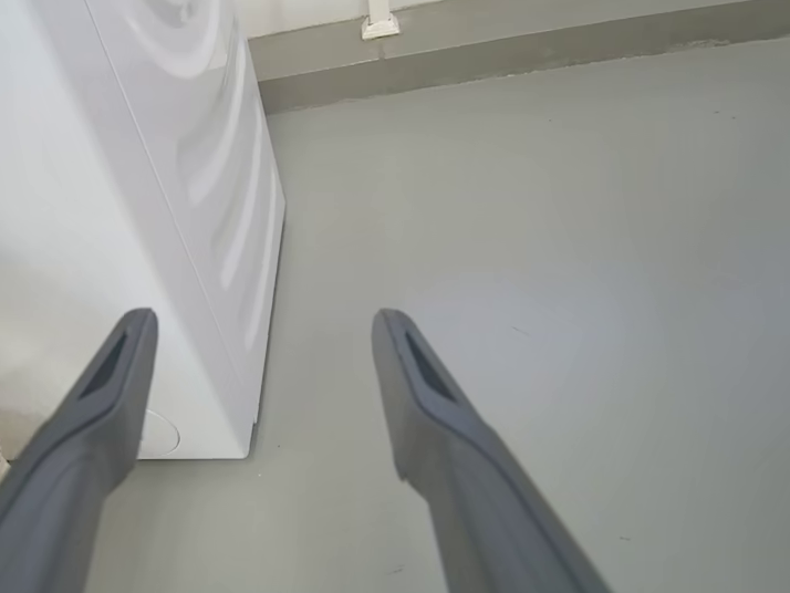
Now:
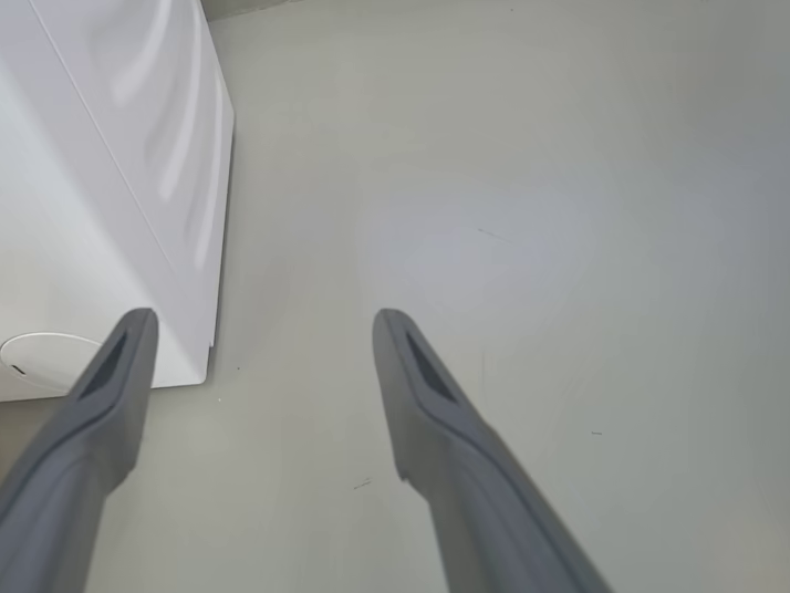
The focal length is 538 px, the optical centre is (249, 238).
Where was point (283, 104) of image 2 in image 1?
[331, 196]
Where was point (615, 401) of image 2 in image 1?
[645, 507]
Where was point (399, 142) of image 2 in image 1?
[440, 239]
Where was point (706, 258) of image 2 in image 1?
[736, 372]
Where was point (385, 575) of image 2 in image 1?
out of view
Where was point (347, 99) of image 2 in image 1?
[392, 195]
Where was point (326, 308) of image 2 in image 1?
[366, 394]
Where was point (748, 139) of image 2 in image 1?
[779, 258]
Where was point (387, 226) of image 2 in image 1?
[426, 319]
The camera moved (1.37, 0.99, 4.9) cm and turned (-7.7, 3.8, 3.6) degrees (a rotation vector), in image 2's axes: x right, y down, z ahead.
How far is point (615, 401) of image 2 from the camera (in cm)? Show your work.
In image 1: (645, 507)
Lens distortion: too large to triangulate
Estimated depth ≈ 37.2 cm
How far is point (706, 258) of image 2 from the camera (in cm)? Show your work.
In image 1: (736, 372)
Lens distortion: too large to triangulate
Estimated depth ≈ 42.3 cm
